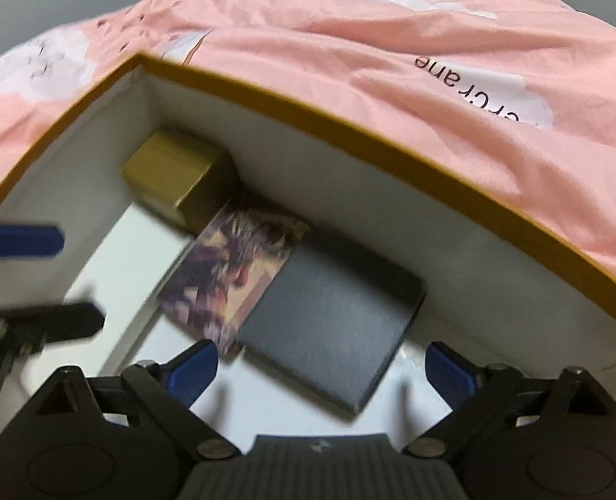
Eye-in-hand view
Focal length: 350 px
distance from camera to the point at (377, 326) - 167 millimetres
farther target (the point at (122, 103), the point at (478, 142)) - the point at (478, 142)
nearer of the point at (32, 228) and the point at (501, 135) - the point at (32, 228)
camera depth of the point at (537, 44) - 278 millimetres
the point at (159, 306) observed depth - 213 millimetres
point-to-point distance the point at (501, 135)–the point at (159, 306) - 264 millimetres
